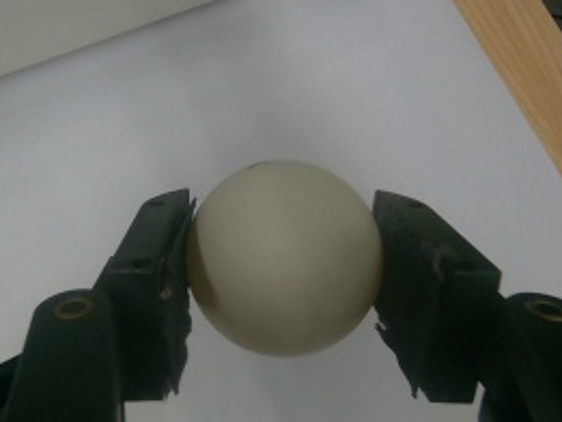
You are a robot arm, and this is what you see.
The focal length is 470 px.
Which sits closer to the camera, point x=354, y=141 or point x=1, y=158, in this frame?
That would be point x=1, y=158.

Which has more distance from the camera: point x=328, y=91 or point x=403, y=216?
Point x=328, y=91 is more distant.

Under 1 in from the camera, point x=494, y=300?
No.

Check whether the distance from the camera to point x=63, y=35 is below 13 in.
Yes.

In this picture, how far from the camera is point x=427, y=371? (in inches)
3.1 in or so.

